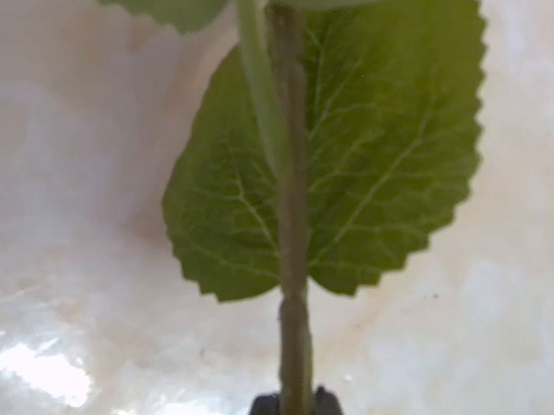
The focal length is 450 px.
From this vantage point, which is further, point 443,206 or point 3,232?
point 3,232

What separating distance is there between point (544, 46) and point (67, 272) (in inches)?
6.03

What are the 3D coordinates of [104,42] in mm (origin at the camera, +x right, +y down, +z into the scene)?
(-42, -38, 110)

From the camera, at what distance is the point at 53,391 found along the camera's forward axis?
0.412 feet

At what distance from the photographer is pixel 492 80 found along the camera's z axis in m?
0.14

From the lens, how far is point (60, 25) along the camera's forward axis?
0.351ft

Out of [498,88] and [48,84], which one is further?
[498,88]

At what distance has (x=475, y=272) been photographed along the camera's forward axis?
149 millimetres

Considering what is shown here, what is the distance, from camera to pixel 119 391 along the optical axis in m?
0.13

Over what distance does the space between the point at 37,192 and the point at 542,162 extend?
0.492 ft

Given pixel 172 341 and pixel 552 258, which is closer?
pixel 172 341

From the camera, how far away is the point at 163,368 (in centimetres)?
13.1

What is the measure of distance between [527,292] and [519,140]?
4.9cm

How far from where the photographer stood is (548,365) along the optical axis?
164mm

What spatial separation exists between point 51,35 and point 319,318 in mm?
101

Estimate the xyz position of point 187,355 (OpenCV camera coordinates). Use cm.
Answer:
(-2.4, 3.8, 13.2)

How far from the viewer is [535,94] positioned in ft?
0.46
